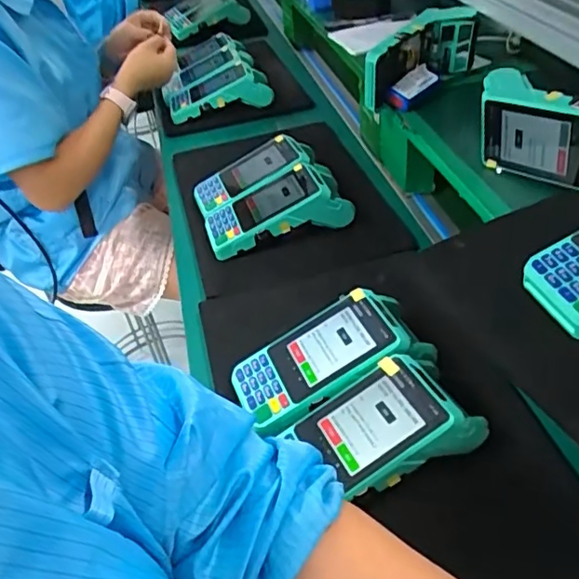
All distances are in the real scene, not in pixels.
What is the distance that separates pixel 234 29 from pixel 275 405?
37.36 inches

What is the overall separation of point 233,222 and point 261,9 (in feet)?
3.154

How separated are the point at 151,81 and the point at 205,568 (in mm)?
816

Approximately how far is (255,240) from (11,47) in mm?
442

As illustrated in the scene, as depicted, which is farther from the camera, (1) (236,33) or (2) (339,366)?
(1) (236,33)

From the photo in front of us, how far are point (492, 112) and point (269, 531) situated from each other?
420 millimetres

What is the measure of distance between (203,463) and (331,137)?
657 mm

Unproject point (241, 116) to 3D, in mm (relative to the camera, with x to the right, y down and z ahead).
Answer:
(-78, -281, 912)

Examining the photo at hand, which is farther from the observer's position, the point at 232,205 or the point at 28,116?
the point at 28,116

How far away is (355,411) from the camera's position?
1.413 ft

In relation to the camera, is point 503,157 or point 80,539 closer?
point 80,539

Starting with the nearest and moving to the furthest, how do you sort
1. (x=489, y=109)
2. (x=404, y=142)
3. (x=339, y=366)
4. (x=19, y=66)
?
(x=339, y=366), (x=489, y=109), (x=404, y=142), (x=19, y=66)

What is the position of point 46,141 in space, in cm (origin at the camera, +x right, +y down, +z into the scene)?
(-34.0, -20.6, 78.4)

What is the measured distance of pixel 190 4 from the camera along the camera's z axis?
129.5cm

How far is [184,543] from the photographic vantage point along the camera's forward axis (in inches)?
11.19

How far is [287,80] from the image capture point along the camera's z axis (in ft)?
3.385

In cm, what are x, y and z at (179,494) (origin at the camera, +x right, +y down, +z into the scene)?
(-5.4, 10.1, 27.6)

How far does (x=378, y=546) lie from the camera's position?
30.2 cm

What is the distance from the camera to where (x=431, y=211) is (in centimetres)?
70.1

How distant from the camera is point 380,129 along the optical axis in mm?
748

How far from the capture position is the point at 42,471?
0.717 feet

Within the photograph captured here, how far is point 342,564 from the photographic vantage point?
11.69 inches

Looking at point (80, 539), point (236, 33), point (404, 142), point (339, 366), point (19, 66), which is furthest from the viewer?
point (236, 33)
